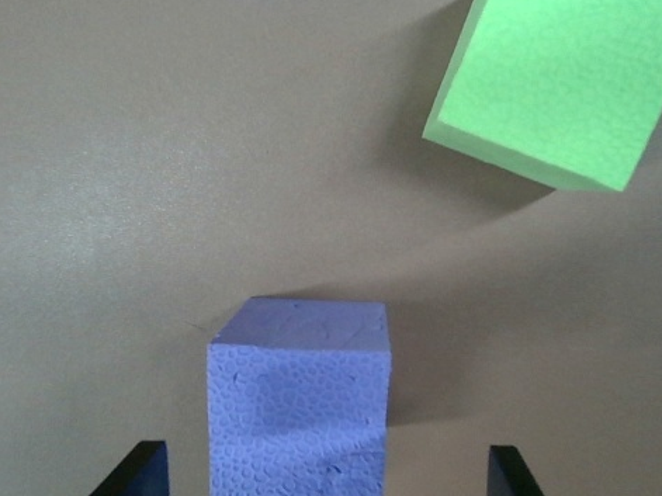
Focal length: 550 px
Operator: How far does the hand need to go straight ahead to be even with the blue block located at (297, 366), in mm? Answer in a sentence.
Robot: Along the gripper's pointing direction, the blue block located at (297, 366) lies ahead of the fingertips by 13 mm.
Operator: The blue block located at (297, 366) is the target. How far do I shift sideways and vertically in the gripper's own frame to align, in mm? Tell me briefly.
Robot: Move 11 mm left and 29 mm up.
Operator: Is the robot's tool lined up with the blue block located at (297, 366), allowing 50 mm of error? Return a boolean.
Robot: True
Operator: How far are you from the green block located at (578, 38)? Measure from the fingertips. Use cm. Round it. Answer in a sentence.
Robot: The separation between the fingertips and the green block located at (578, 38) measures 15 cm.
